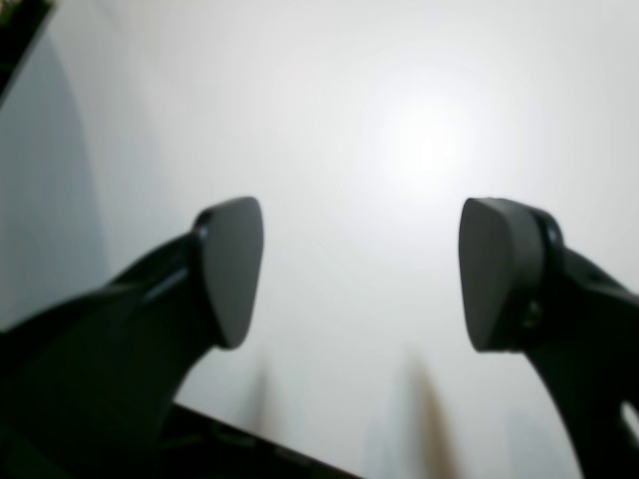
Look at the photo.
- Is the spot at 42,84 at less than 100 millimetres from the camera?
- no
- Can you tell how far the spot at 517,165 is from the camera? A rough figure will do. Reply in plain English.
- I'd say 186 millimetres.
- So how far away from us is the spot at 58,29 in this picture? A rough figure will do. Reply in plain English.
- I'd say 296 millimetres.
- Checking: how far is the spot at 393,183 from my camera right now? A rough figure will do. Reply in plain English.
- 201 millimetres.
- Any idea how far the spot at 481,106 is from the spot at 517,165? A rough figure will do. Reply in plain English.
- The distance is about 42 millimetres.
